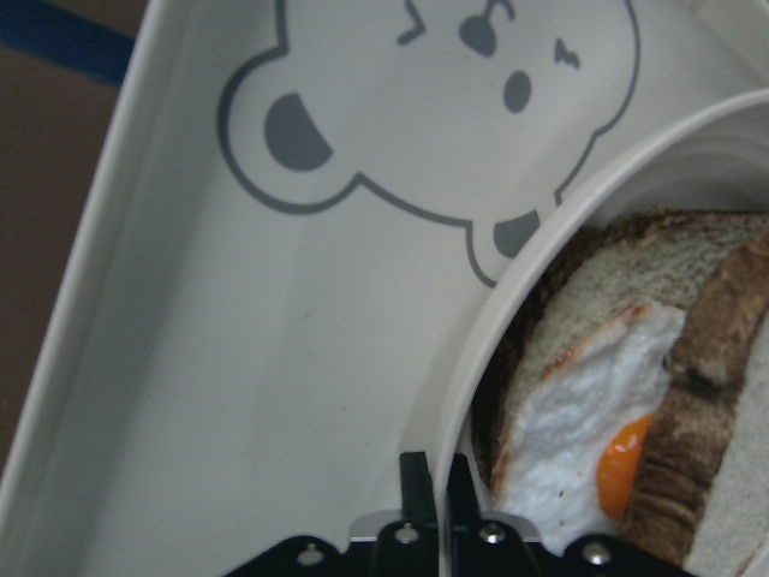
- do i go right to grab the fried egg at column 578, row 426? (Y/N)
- Y
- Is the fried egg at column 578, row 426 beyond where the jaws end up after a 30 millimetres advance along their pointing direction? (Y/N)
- N
